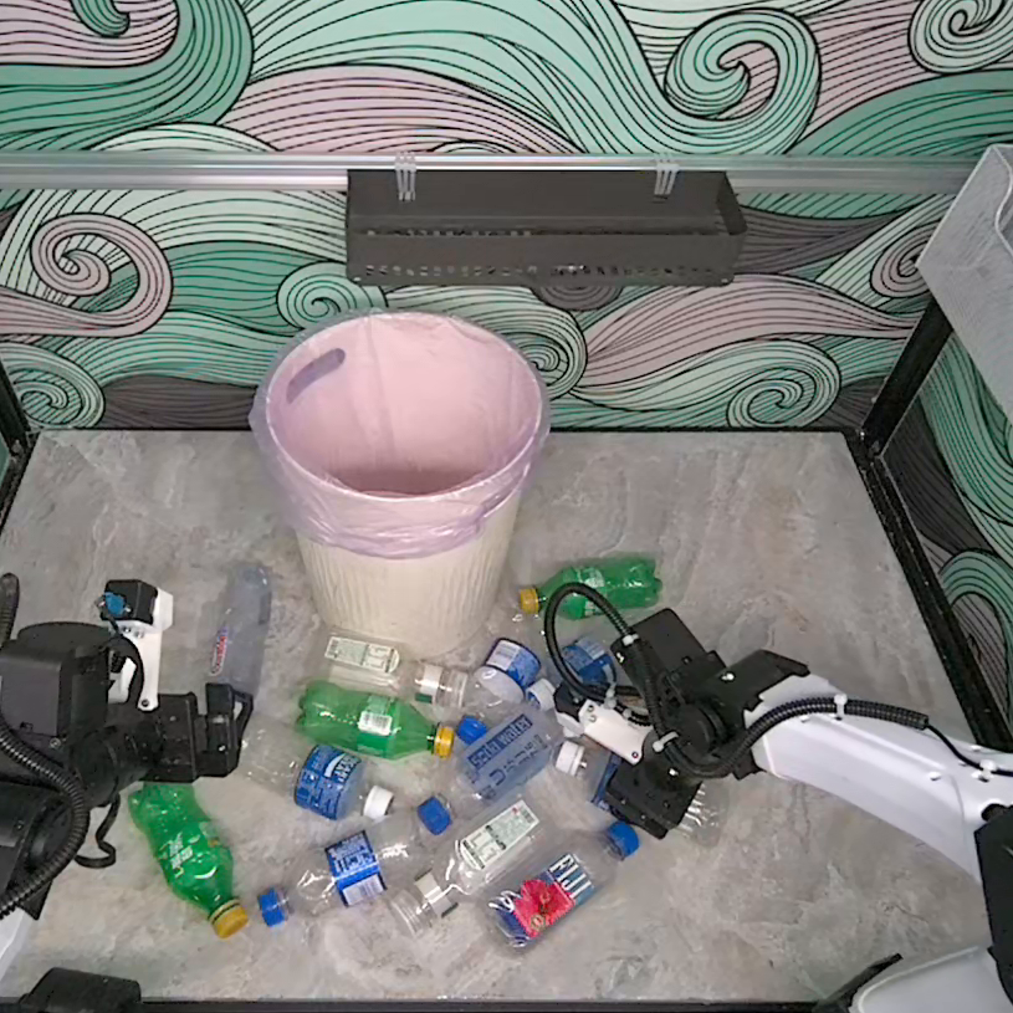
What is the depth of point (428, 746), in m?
0.908
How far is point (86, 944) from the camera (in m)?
0.818
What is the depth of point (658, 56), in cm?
89.1
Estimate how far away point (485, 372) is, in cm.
93.6
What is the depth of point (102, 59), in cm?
87.2
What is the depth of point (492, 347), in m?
0.913
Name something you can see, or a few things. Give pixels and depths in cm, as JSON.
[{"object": "white ribbed waste bin", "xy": [392, 607], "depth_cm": 91.8}]
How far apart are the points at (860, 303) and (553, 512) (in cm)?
46.1
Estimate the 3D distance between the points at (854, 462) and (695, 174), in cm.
48.7
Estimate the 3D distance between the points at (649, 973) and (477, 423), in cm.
55.4
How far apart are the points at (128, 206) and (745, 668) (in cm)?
81.0
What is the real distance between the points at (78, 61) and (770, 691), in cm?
83.4
